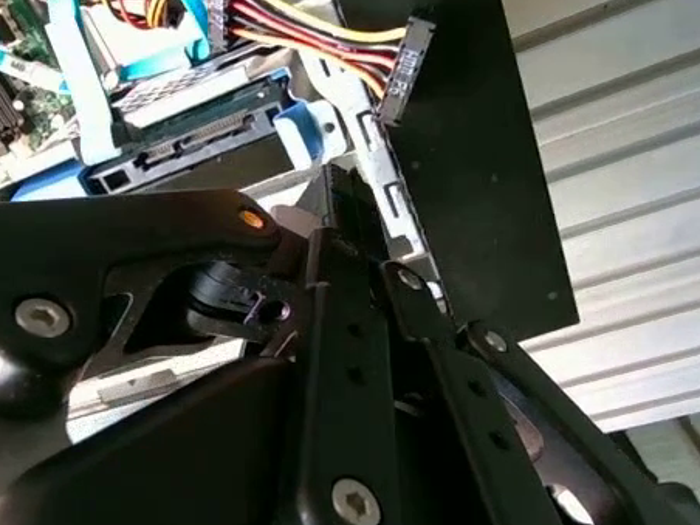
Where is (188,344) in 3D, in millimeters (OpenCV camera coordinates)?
(-29, 15, 107)

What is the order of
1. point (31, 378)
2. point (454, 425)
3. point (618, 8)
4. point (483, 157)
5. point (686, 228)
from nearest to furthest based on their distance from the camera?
point (31, 378) → point (454, 425) → point (483, 157) → point (618, 8) → point (686, 228)

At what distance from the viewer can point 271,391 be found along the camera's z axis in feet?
0.274

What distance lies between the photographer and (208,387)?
3.05 inches

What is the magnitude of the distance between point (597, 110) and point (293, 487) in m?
0.324

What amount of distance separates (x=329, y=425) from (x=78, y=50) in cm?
11.0

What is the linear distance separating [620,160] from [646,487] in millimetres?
284

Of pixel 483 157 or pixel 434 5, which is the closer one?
pixel 434 5

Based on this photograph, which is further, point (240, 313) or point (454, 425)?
point (240, 313)

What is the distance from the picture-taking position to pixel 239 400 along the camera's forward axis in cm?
7.8

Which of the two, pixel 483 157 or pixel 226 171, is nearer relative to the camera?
pixel 483 157

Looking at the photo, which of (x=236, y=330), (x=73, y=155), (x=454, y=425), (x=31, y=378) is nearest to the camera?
(x=31, y=378)

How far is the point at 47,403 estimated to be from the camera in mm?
69

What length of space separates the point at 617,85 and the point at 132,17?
0.246 m

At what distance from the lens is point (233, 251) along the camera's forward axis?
0.108 meters

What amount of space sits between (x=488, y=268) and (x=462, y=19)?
70 mm

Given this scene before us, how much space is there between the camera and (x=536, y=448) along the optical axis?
0.379 ft

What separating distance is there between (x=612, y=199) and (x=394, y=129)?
9.96 inches

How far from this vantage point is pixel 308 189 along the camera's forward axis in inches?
6.17

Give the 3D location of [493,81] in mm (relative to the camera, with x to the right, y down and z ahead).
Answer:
(35, -44, 152)

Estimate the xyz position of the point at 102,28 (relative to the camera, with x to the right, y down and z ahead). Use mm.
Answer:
(-128, -121, 303)

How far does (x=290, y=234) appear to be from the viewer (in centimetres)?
12.5

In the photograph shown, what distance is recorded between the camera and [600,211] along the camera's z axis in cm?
37.2
